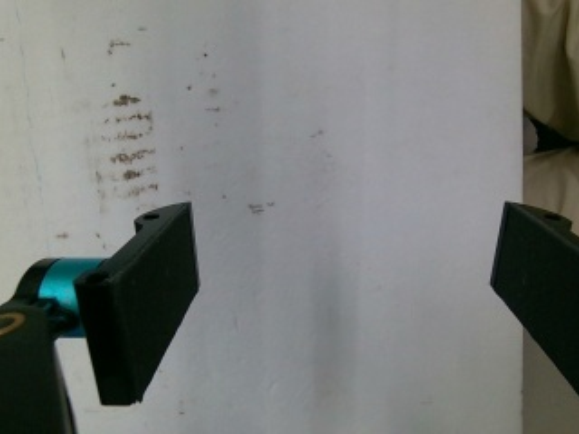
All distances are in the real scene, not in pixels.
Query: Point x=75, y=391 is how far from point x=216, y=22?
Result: approx 10.0 in
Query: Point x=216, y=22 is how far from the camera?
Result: Estimated at 9.2 in.
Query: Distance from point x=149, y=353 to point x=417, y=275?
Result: 7.5 in
